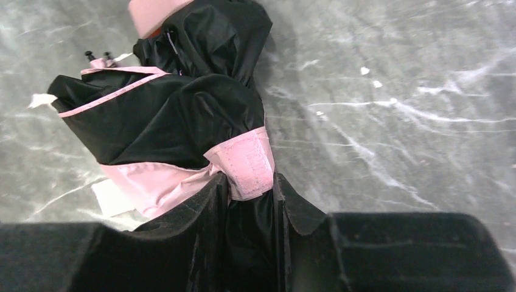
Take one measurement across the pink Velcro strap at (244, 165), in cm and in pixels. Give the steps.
Physical size ≈ 3.2 cm
Opposite edges: (233, 138), (257, 196)
Size in the image = √((257 − 233)² + (196 − 138)²) = 63 px
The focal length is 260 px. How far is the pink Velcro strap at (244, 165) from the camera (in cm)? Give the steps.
Distance = focal length × physical size ÷ size in the image = 260 × 3.2 ÷ 63 = 13.2 cm
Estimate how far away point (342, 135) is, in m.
0.164
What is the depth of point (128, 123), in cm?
13.2
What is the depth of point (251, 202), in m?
0.132
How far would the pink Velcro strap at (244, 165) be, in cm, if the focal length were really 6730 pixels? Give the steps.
Distance = focal length × physical size ÷ size in the image = 6730 × 3.2 ÷ 63 = 341.8 cm
